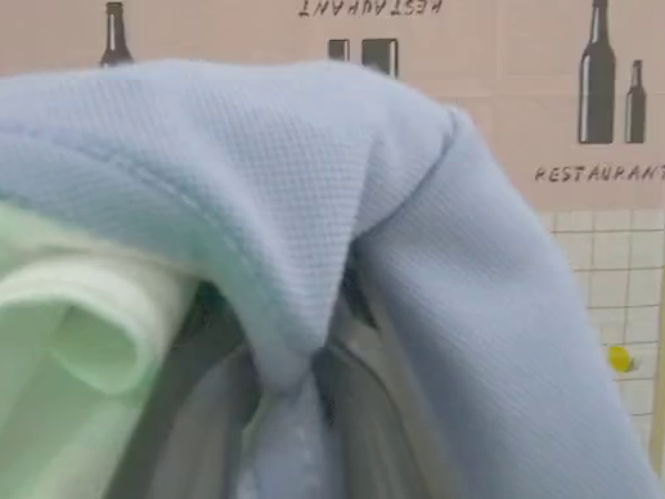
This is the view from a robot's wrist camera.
<question>What's the range from the camera to the spot at pixel (338, 22), in mm?</question>
<answer>743 mm</answer>
<question>How far back from the lens is the spot at pixel (596, 22), in mm?</question>
<answer>769 mm</answer>
<question>I want to know how far the spot at pixel (324, 27) is from the camera. Give it in mm.</question>
<answer>743 mm</answer>
<question>What is the distance between the camera and the spot at pixel (99, 43), in mm?</question>
<answer>723 mm</answer>
<question>Is the gap between the camera and the spot at pixel (560, 197) smaller than 400 mm? Write 1 for yes and 0 for no.</question>
<answer>0</answer>
<question>what depth is the spot at pixel (284, 35) at
Give it in mm.</question>
<answer>741 mm</answer>
